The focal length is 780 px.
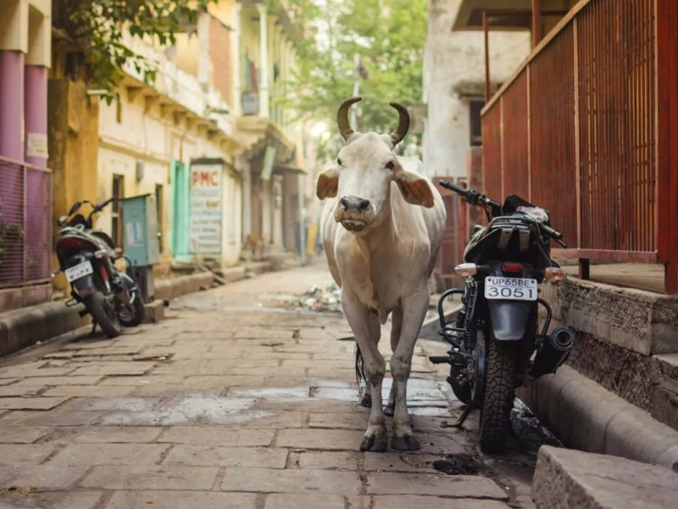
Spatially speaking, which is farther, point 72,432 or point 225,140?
point 225,140

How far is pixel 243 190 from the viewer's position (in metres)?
27.3

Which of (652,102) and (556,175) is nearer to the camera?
(652,102)

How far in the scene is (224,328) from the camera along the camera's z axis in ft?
32.2

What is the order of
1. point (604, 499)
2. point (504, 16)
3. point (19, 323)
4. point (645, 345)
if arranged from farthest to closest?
1. point (504, 16)
2. point (19, 323)
3. point (645, 345)
4. point (604, 499)

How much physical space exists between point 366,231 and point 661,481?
2115mm

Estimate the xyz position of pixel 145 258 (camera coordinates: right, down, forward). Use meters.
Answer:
(-2.75, 0.06, 11.20)

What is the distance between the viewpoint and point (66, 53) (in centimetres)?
1207

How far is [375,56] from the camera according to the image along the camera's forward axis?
81.9 feet

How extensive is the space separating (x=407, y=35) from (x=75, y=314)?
16193 millimetres

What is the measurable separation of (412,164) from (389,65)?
19699mm

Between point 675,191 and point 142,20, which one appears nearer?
point 675,191

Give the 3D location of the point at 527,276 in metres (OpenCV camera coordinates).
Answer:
(1.04, 0.12, 4.27)

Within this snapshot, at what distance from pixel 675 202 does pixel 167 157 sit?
53.9 ft

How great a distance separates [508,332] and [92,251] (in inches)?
241

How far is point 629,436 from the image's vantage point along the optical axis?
358 centimetres

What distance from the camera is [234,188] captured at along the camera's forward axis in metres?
26.1

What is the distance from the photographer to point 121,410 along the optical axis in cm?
520

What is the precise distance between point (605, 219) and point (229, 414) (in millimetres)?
2670

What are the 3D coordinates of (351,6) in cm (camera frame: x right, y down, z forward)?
(41, -775, 2435)

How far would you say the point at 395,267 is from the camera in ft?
15.6

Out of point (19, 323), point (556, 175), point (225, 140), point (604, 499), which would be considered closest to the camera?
point (604, 499)

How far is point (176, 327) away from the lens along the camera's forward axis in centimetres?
1005
